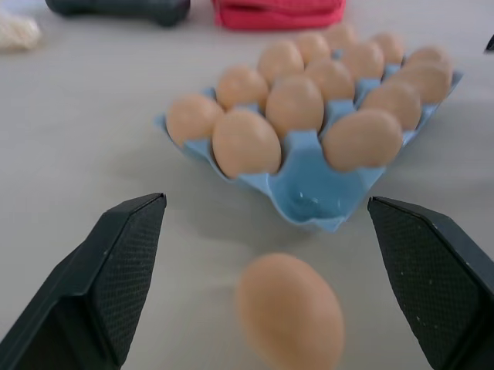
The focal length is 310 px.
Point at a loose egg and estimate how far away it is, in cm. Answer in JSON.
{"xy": [290, 310], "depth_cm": 10.6}
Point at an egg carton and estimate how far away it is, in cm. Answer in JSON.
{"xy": [312, 200], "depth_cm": 17.6}
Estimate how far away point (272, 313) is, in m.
0.108
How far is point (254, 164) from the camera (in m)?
0.171
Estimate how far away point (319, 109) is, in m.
0.195
